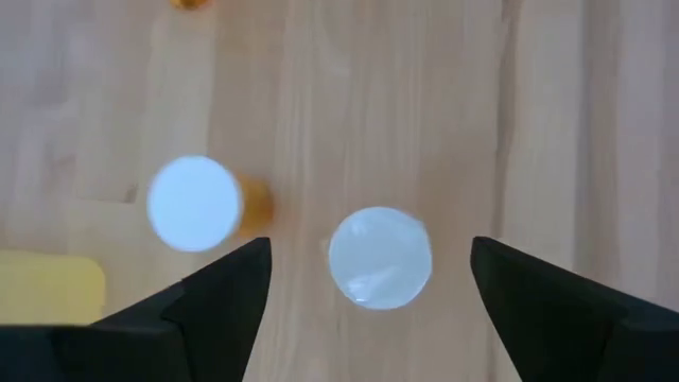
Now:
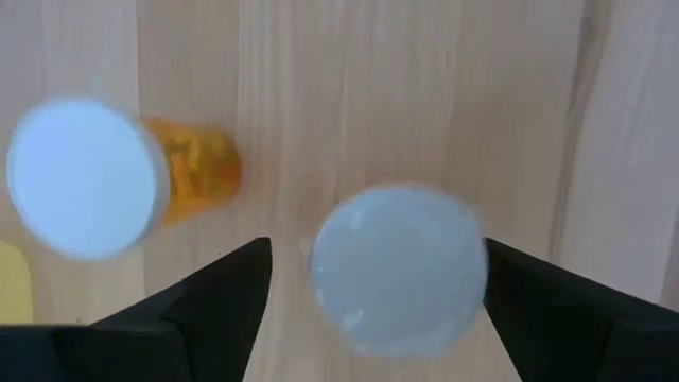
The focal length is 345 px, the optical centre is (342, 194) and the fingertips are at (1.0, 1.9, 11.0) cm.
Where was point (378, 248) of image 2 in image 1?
[369, 245]
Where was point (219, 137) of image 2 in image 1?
[260, 183]
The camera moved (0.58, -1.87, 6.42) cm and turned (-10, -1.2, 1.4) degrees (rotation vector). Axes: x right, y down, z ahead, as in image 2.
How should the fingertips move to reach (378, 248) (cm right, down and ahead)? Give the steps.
Same point in image 1: (369, 245)
Lens distortion: small
Without the rotation = (369, 245) rotated by (10, 1.2, -1.4) degrees = (376, 184)
Disparity in y = 184 - 248 = -64 px
Pixels from centre = 184 - 194 = -10 px
Depth = (focal length * move down - pixels from centre * move ahead) / disparity = (345 * (-1.87) - (-10) * 6.42) / (-64) = (-645.15 - (-64.2)) / (-64) = -580.95 / (-64) = 9.1 cm
Right of the camera = (x - centre x) * depth / focal length = (378 - 342) * 9.1 / 345 = 0.9 cm
Down from the camera = (y - centre y) * depth / focal length = (248 - 194) * 9.1 / 345 = 1.4 cm
From the fingertips = (right, down, depth) - fingertips = (0.9, 1.4, 9.1) - (1.0, 1.9, 11.0) = (-0.1, -0.5, -1.9) cm
If I closed now, would that point be between the fingertips? maybe
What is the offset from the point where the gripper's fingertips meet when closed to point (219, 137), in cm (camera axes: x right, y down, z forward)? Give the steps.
Same point in image 1: (260, 183)
Lens distortion: small
Without the rotation = (260, 183) rotated by (10, 1.2, -1.4) degrees = (265, 124)
Disparity in x = 265 - 219 = 46 px
Pixels from centre = 265 - 342 = -77 px
Depth = (focal length * move right - pixels from centre * move ahead) / disparity = (345 * 0.58 - (-77) * 6.42) / 46 = (200.1 - (-494.34)) / 46 = 694.44 / 46 = 15.1 cm
Right of the camera = (x - centre x) * depth / focal length = (219 - 342) * 15.1 / 345 = -5.4 cm
Down from the camera = (y - centre y) * depth / focal length = (137 - 194) * 15.1 / 345 = -2.5 cm
From the fingertips = (right, down, depth) - fingertips = (-5.4, -2.5, 15.1) - (1.0, 1.9, 11.0) = (-6.4, -4.4, 4.1) cm
If I closed now, would that point be between the fingertips? no
